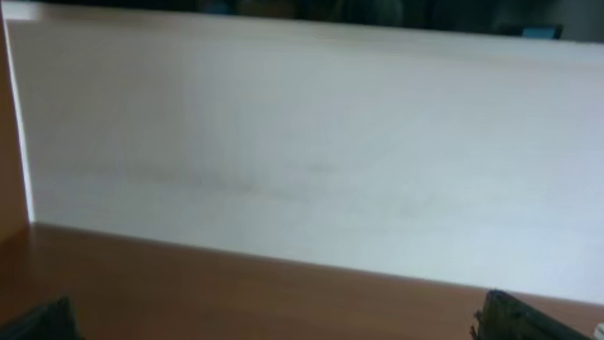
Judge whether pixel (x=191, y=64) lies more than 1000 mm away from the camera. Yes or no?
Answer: no
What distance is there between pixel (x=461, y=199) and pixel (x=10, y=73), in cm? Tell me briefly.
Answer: Measured point to point, pixel (x=461, y=199) and pixel (x=10, y=73) are 76.8 cm apart.
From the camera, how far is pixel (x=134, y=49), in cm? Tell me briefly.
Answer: The distance between the lens and pixel (x=134, y=49) is 63.5 cm.
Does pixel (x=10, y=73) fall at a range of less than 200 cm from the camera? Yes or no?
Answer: yes
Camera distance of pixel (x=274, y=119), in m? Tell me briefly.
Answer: Looking through the camera, pixel (x=274, y=119) is about 0.645 m away.
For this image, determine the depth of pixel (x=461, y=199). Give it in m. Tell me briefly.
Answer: Pixel (x=461, y=199) sits 0.650 m from the camera.
